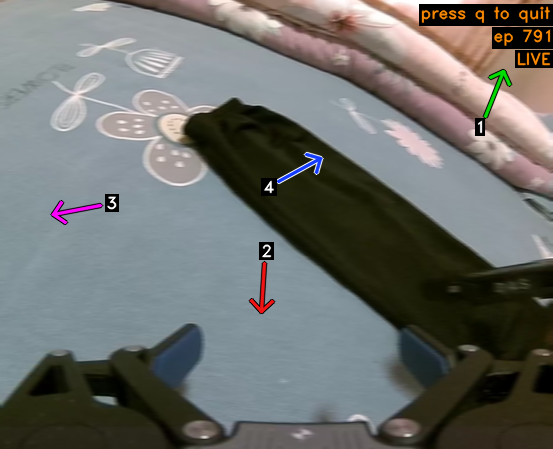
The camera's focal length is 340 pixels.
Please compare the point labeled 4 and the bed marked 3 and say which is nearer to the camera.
the bed marked 3
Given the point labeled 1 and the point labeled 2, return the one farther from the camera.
the point labeled 1
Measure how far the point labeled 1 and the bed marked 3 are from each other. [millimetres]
2657 mm
